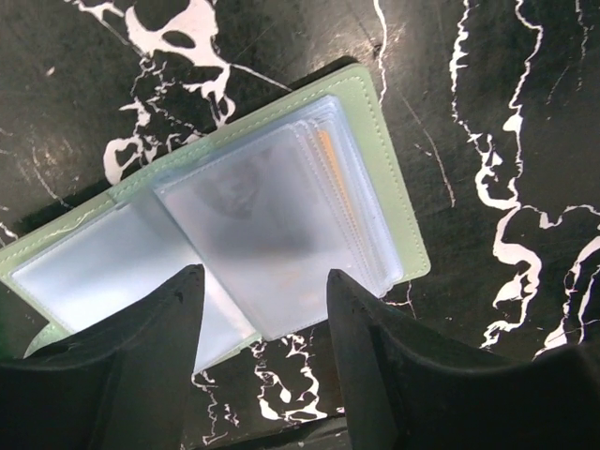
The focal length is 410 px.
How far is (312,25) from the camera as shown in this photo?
0.426ft

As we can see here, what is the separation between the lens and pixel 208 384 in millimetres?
230

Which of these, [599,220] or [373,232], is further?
[599,220]

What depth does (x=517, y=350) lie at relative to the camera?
9.89 inches

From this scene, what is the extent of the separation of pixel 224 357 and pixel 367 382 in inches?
5.37

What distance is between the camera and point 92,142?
0.458 ft

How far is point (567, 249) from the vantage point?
0.21 metres

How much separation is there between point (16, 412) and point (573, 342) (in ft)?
0.96

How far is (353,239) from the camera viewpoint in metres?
0.17

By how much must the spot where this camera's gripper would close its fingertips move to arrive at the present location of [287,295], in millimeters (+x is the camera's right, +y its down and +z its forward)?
(8, 12, 30)

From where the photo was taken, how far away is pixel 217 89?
136mm

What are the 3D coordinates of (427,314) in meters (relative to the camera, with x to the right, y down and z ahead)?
(0.068, 0.048, 0.220)

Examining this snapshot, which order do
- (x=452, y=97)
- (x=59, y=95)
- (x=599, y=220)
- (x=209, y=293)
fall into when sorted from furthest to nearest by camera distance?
1. (x=599, y=220)
2. (x=209, y=293)
3. (x=452, y=97)
4. (x=59, y=95)

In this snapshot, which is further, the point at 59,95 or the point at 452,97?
the point at 452,97

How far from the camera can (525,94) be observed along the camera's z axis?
15.5 cm

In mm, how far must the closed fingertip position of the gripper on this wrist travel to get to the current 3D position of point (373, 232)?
51

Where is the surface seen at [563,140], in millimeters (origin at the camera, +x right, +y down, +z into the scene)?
(105, -34, 169)

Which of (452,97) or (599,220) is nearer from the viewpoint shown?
(452,97)

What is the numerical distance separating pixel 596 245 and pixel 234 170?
0.600 feet

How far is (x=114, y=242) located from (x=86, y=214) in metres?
0.01

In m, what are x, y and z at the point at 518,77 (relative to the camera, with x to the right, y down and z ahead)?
(0.078, -0.053, 0.151)

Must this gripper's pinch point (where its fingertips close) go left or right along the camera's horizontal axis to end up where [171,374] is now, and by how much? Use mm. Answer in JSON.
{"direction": "left", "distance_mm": 18}

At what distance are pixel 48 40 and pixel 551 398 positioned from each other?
14.8 centimetres

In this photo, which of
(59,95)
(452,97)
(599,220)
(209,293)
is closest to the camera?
(59,95)

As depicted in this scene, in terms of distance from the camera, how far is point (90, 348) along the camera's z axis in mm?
74

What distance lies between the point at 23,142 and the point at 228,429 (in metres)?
0.21

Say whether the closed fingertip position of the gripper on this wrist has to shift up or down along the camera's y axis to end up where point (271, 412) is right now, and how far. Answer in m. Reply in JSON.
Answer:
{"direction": "down", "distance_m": 0.101}
